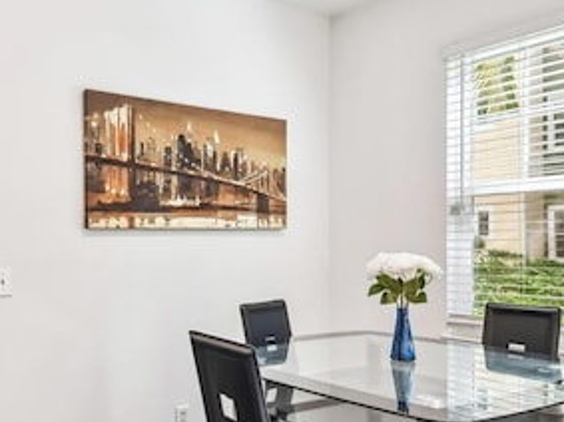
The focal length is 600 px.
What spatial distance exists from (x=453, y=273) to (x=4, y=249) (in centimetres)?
222

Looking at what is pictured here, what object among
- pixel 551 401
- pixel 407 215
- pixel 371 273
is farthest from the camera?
pixel 407 215

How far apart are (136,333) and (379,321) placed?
144 centimetres

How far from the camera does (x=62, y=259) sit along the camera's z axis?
8.24 ft

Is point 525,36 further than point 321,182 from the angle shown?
No

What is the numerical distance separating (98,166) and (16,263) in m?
0.58

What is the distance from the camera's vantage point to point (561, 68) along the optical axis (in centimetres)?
297

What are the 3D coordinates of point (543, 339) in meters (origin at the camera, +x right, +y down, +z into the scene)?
(0.99, 0.51, 2.55)

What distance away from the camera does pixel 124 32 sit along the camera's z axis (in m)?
2.80

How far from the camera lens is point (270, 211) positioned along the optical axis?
3.42 m

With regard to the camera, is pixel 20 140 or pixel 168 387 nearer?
pixel 20 140

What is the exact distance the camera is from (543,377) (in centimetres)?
209

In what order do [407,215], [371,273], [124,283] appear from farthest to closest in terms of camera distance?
1. [407,215]
2. [124,283]
3. [371,273]

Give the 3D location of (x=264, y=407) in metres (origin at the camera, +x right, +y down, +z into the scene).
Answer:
(-0.05, 0.47, 1.41)

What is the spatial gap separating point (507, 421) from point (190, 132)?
6.10 feet

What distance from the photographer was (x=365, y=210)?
3647 millimetres

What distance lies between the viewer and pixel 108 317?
266 cm

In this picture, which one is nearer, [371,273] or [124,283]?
[371,273]

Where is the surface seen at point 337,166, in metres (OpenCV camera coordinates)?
(0.31, -0.26, 3.80)

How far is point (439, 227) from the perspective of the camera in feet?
10.9

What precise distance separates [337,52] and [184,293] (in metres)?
1.82

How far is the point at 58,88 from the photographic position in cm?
253

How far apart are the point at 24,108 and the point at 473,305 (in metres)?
2.36
